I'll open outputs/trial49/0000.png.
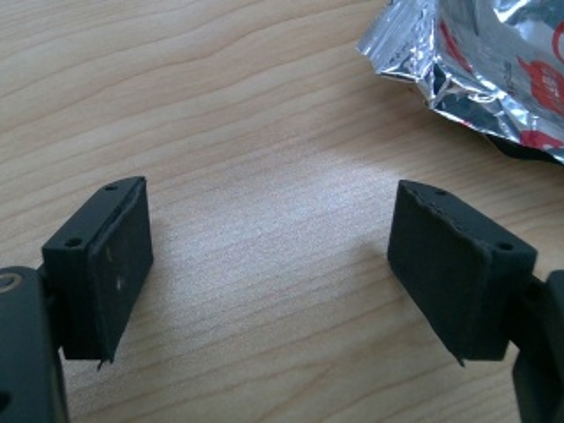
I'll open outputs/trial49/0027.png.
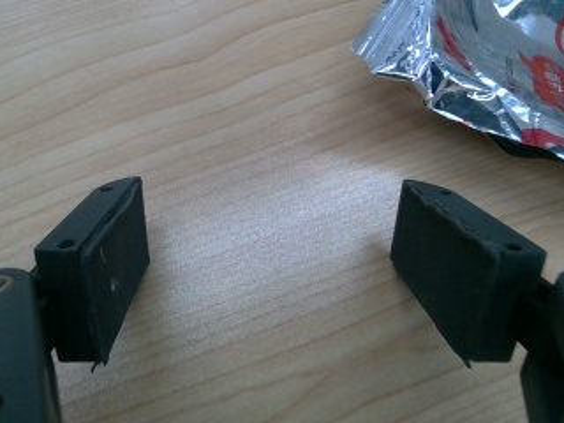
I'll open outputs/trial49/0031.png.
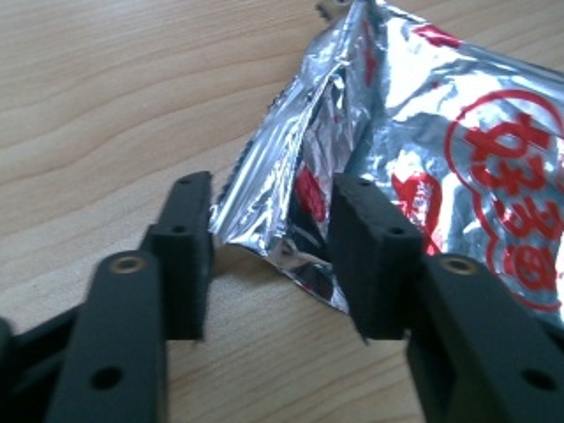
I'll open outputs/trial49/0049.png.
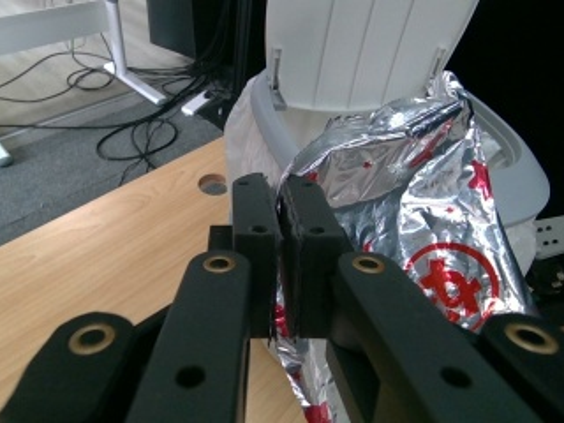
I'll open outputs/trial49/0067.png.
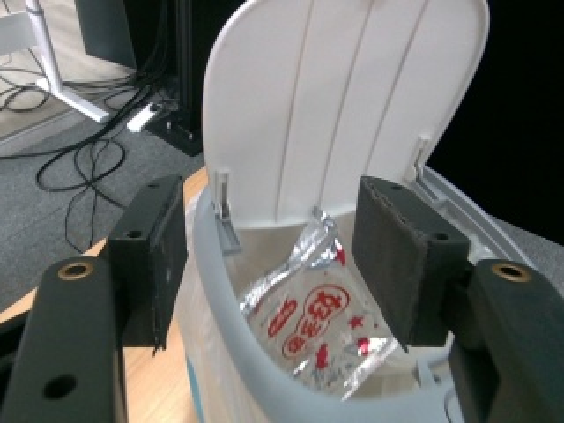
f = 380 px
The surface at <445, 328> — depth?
8.8 centimetres
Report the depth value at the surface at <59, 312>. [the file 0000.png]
6.6 centimetres
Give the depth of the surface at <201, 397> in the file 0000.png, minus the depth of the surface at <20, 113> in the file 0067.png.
-150.7 centimetres
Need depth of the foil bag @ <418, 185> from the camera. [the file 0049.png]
13.4 centimetres
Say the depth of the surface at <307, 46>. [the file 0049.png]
29.4 centimetres
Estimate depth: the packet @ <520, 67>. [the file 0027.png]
13.1 centimetres
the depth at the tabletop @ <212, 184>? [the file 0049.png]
57.9 centimetres
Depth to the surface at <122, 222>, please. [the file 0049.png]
49.1 centimetres
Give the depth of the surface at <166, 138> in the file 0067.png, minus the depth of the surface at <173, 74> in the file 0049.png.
-40.2 centimetres
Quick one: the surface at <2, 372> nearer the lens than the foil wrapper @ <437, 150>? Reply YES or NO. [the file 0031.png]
YES
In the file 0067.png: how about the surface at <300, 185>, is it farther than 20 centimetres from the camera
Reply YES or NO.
YES
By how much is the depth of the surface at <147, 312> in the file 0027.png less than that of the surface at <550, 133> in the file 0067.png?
106.9 centimetres
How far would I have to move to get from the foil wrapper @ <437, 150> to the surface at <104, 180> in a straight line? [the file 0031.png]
10.2 centimetres
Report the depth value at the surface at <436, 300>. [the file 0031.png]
6.7 centimetres
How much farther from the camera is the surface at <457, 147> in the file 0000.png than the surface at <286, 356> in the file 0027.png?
3.6 centimetres
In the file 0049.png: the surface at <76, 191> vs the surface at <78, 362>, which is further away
the surface at <76, 191>
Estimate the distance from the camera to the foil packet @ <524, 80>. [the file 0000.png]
13.2 centimetres
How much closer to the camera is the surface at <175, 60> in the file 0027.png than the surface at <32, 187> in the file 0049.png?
117.6 centimetres
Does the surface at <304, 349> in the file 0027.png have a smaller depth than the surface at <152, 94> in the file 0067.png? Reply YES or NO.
YES
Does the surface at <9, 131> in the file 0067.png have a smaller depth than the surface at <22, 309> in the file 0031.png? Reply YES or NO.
NO
